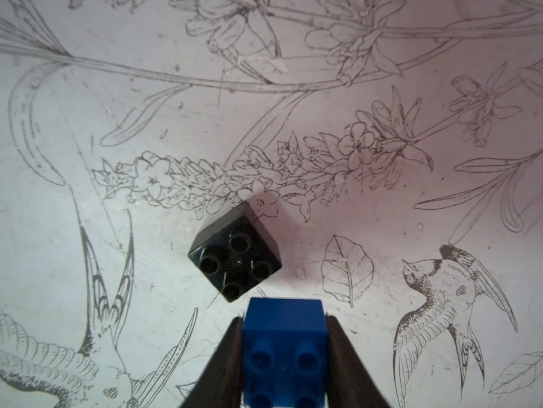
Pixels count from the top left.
1. Judge whether the spot at pixel (x=451, y=146) lies more than 7.8 centimetres away from the camera. True or false?
True.
2. Give the depth of the spot at pixel (x=444, y=207) relative to the camera. Answer in a sentence.
I'd say 13.1 centimetres.
3. How far is the spot at pixel (x=513, y=355) from me, looking through this camera? Tell me briefly.
About 17.7 centimetres from the camera.
4. What's the depth of the spot at pixel (x=281, y=380) in this frame? Tell me briefly.
Depth: 8.4 centimetres.
